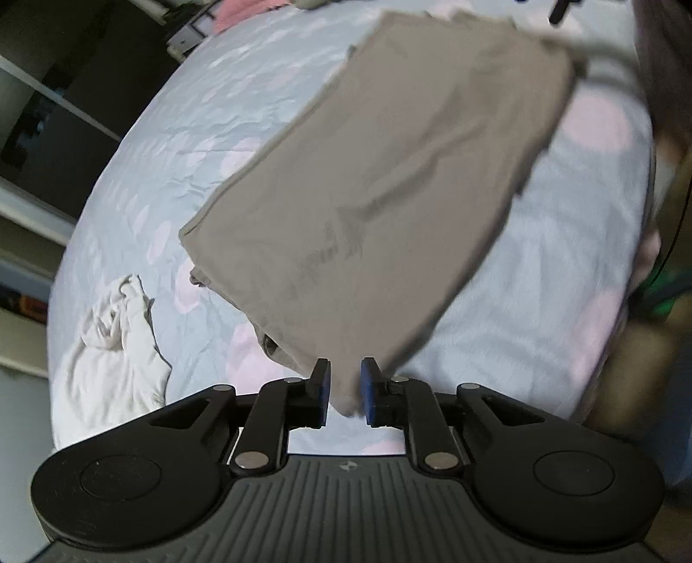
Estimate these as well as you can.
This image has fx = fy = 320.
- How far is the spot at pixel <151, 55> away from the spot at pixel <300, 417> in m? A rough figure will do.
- About 2.65 m
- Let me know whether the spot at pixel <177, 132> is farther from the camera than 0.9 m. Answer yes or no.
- No
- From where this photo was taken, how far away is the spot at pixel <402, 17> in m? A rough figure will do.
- About 0.31 m
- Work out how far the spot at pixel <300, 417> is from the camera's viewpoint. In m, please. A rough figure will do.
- About 0.10 m
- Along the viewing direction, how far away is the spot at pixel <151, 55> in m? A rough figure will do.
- About 1.54 m
